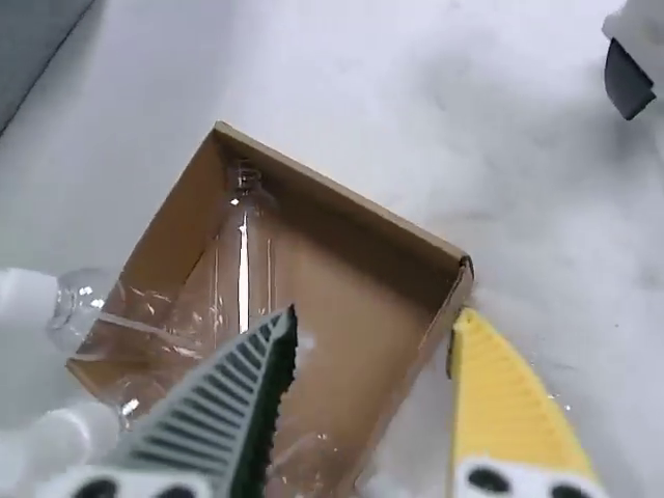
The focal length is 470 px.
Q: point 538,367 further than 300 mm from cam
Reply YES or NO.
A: NO
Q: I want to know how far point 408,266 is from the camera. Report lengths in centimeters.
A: 26.2 cm
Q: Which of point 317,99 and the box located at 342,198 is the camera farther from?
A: Point 317,99
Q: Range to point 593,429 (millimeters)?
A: 213 mm
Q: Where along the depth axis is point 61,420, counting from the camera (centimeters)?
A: 31.0 cm
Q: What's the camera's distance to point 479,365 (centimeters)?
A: 10.7 cm
